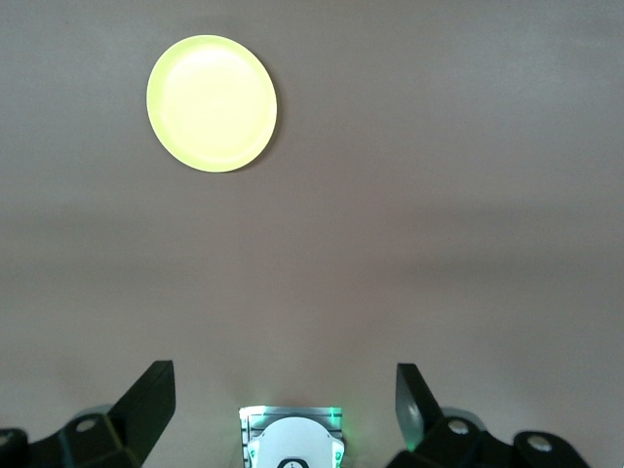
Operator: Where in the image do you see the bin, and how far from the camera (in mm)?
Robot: I can't find the bin in this picture.
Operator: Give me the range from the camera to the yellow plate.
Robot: 547 millimetres.
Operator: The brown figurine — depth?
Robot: This photo doesn't show any brown figurine.
